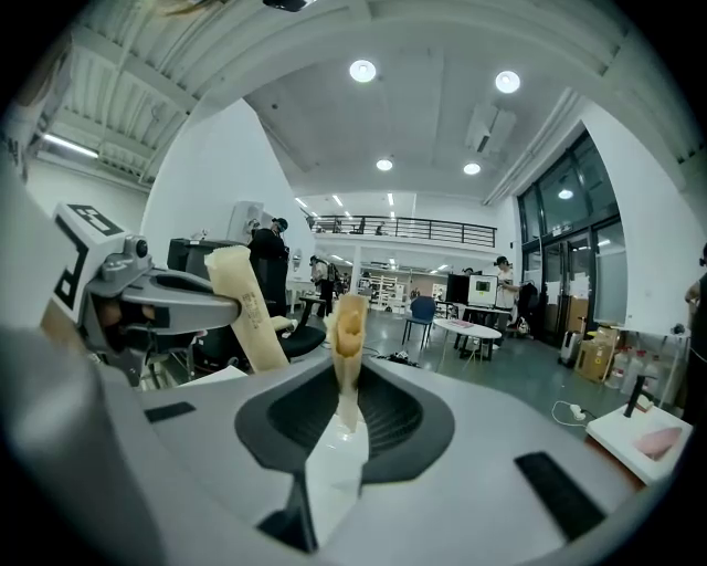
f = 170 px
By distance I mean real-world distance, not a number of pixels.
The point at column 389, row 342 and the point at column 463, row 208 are 5.9 m apart.
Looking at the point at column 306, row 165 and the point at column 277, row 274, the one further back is the point at column 306, row 165.
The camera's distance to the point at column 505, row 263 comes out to 2.3 m.
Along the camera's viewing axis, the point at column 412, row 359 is 1.9 m out.
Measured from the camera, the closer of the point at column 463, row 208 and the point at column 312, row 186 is the point at column 463, row 208.
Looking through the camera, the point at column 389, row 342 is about 2.6 m away.
